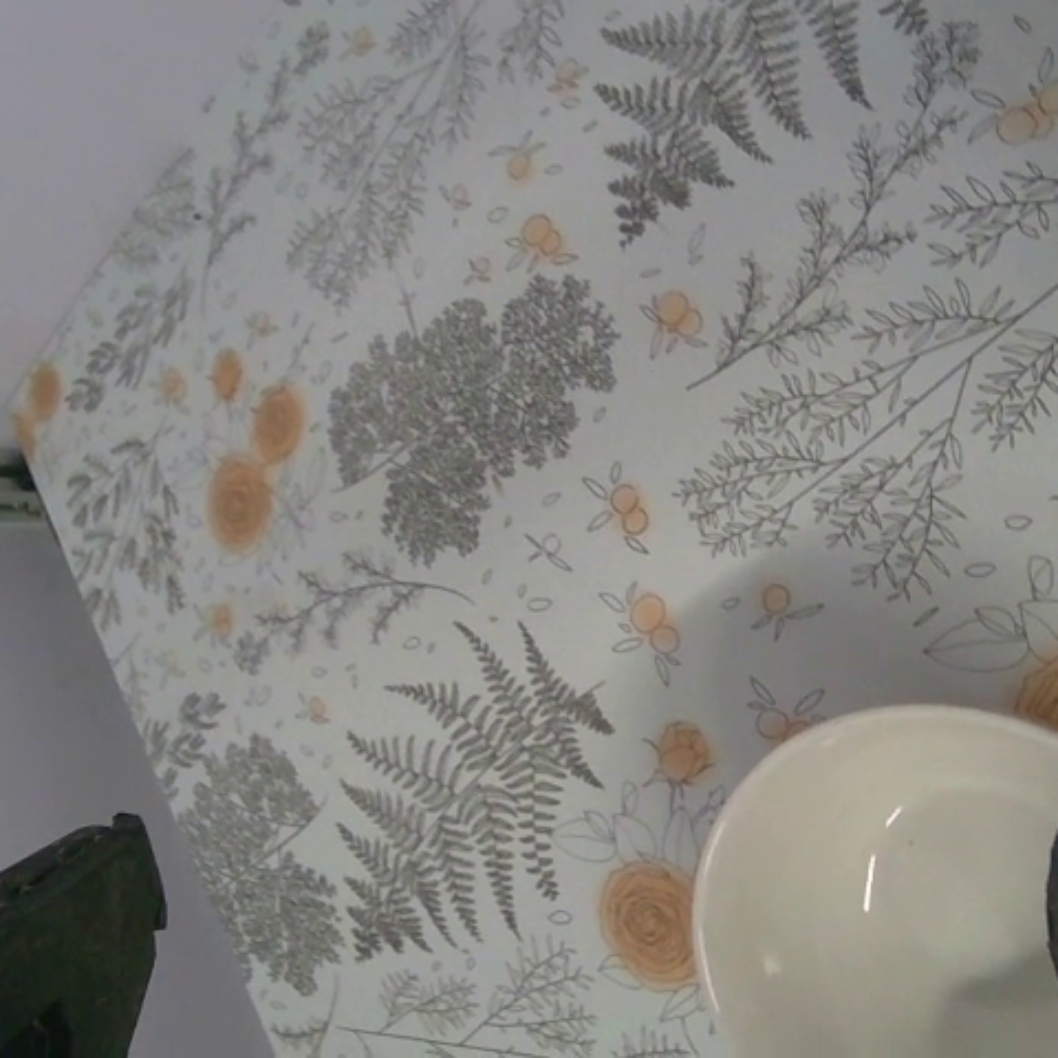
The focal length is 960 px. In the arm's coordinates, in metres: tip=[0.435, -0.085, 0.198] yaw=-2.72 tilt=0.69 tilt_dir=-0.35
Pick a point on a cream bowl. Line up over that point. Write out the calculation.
Cream bowl: pixel (895, 884)
Spot straight below the gripper: (959, 663)
Offset right in the picture ~ -0.016 m
Offset up in the picture ~ -0.058 m
Picture right, in the arm's axes = (cos(yaw), sin(yaw)) = (cos(-2.72), sin(-2.72)) = (-0.912, -0.409)
Picture up, in the arm's axes = (-sin(yaw), cos(yaw)) = (0.409, -0.912)
Move = offset right * picture right + offset up * picture up = -0.016 * (-0.912, -0.409) + (-0.058) * (0.409, -0.912) = (-0.009, 0.059) m
New position = tip + move = (0.435, -0.085) + (-0.009, 0.059) = (0.426, -0.026) m
Length of the move = sqrt((-0.009)**2 + 0.059**2) = 0.060 m
Lined up before moving (within 0.02 m)? 0.060 >= 0.02, so no
